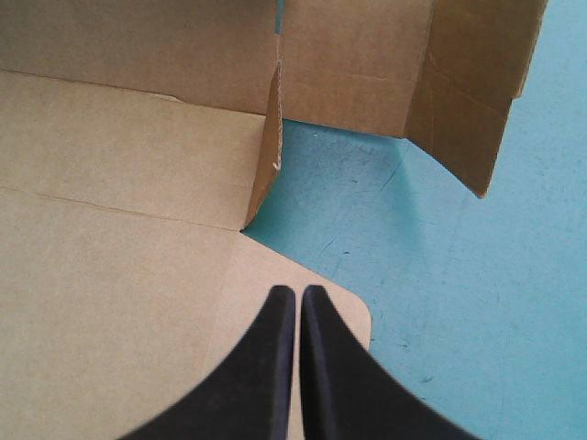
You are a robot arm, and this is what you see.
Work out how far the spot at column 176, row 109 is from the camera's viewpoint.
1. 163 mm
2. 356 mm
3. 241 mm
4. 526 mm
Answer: 2
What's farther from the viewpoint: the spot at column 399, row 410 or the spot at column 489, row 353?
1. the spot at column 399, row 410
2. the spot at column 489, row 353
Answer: 2
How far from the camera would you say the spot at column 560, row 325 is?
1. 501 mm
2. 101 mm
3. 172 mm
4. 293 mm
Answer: 4
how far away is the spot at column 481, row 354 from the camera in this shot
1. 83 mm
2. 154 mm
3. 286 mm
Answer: 3
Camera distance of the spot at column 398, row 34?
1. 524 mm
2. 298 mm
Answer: 2
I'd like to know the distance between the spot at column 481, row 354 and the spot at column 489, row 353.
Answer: 5 mm
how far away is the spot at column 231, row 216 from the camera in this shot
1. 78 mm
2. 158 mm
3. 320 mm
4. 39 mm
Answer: 3
